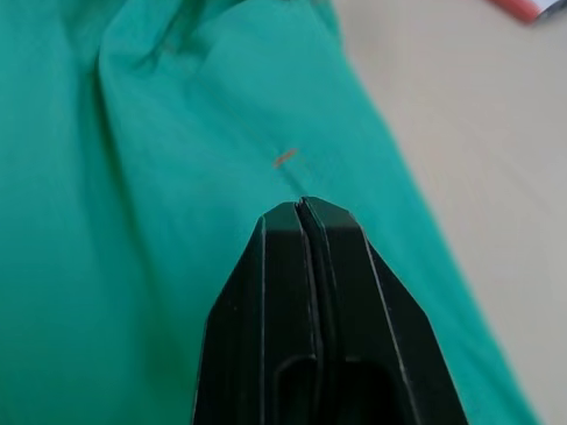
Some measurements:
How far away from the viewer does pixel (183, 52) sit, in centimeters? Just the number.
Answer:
18.2
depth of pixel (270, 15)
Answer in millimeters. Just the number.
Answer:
194
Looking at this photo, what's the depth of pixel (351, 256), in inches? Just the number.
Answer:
2.8
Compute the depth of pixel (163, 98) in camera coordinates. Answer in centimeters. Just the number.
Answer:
16.7
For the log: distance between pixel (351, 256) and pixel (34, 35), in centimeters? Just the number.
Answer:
16.4
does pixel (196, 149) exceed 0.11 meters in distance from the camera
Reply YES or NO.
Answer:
YES.
